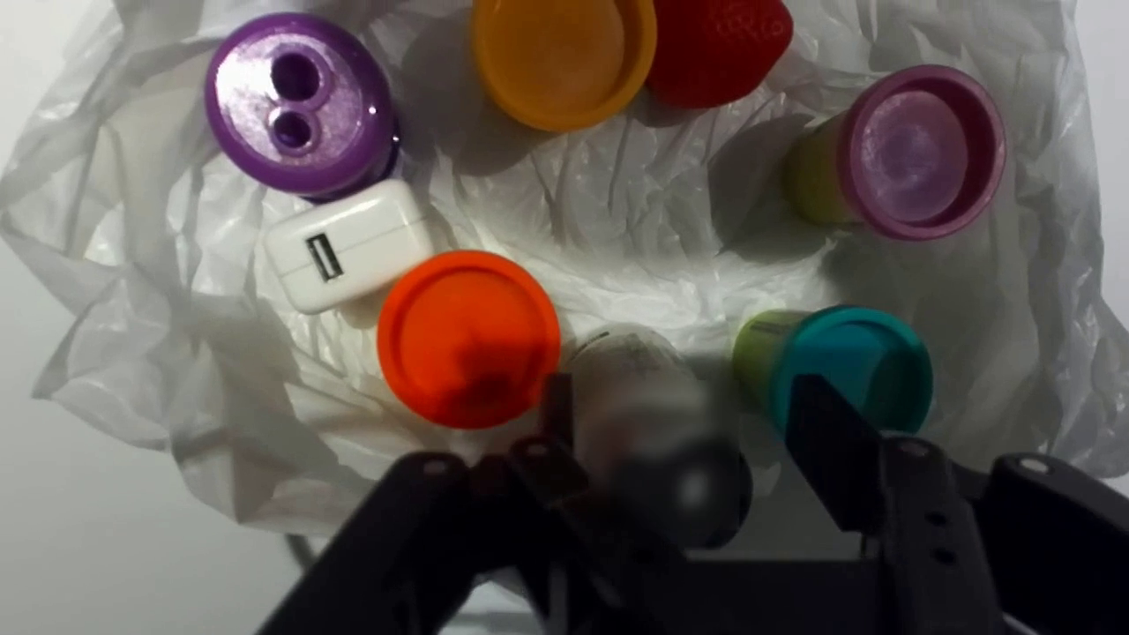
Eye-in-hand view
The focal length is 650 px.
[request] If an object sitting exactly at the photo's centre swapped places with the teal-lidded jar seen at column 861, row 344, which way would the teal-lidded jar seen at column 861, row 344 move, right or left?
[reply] left
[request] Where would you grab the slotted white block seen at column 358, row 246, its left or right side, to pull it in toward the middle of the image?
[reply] right
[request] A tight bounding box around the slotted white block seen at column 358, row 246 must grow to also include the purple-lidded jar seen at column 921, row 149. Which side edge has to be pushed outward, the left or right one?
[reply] right
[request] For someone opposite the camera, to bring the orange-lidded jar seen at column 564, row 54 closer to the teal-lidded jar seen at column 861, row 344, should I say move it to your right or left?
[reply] left
